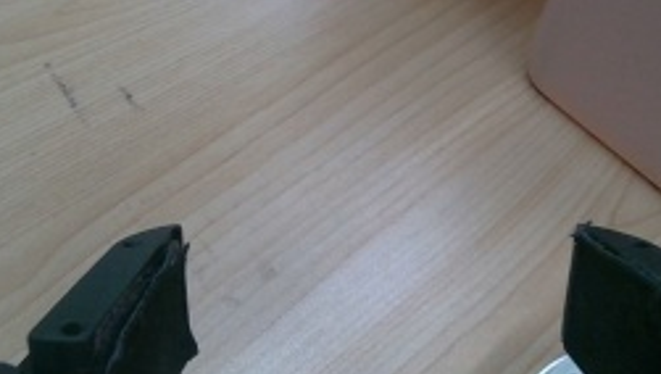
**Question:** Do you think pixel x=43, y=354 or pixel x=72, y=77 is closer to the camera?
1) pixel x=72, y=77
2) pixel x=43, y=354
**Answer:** 2

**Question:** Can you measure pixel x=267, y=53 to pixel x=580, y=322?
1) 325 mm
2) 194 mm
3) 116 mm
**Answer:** 2

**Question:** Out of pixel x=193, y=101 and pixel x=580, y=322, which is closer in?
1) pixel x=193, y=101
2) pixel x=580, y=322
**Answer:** 2

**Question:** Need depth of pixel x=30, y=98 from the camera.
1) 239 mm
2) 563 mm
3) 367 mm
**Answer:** 1

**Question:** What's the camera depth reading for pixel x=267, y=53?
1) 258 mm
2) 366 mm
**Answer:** 1

